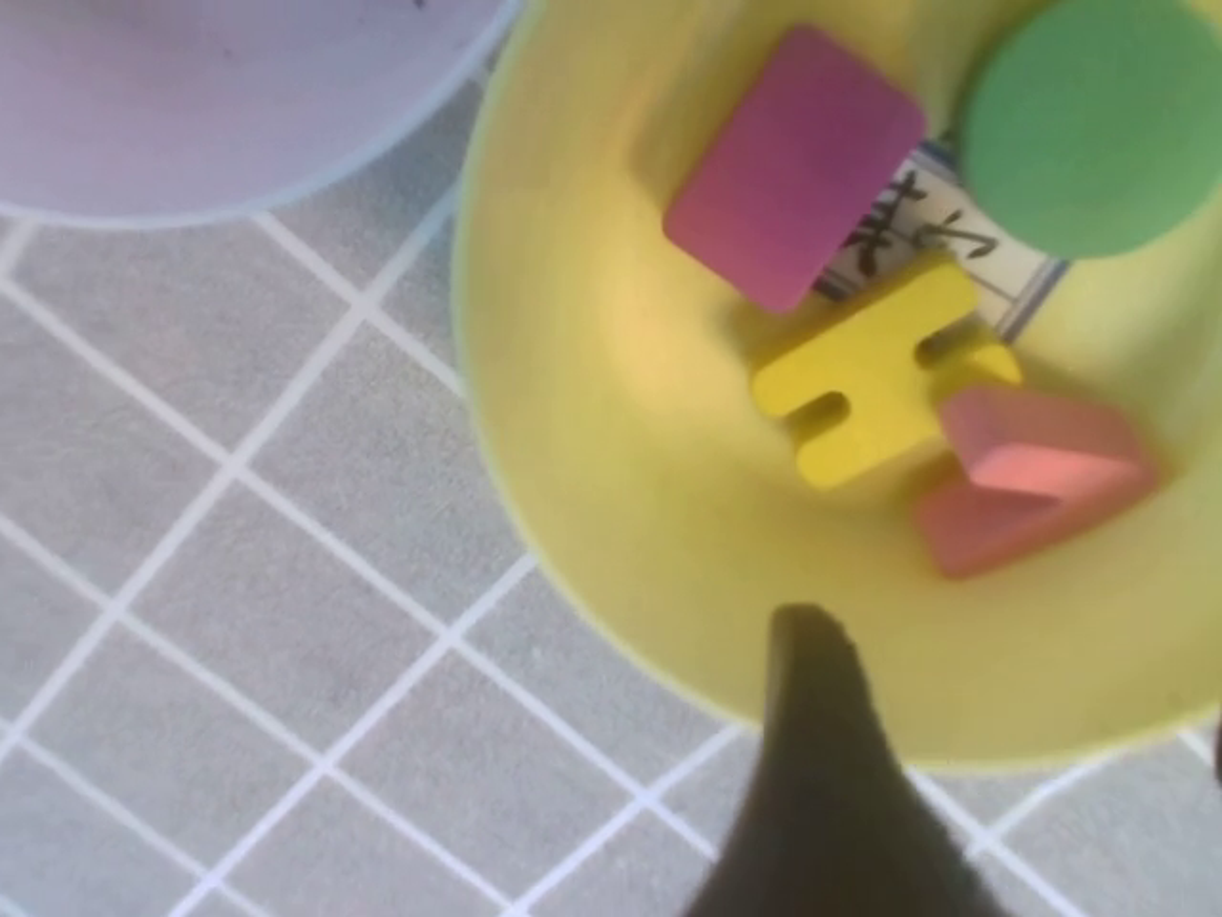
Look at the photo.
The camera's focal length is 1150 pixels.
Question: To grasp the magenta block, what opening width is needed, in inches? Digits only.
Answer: 0.9

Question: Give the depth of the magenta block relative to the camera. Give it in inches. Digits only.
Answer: 6.2

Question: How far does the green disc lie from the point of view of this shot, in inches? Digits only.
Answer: 6.0

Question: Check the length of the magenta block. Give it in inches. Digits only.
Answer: 1.3

